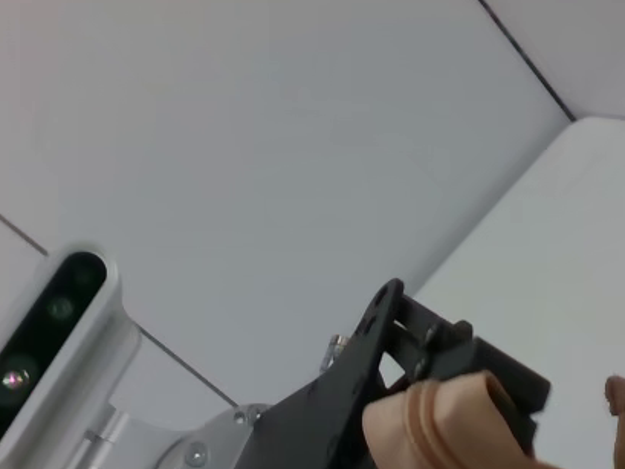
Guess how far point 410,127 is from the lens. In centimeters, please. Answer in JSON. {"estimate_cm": 81.2}
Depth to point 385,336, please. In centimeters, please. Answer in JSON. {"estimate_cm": 21.6}
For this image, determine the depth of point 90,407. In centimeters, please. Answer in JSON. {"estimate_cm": 33.1}
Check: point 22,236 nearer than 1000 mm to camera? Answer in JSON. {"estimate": true}
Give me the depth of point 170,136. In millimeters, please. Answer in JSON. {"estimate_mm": 751}
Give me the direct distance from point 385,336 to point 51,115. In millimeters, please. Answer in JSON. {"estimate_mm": 560}
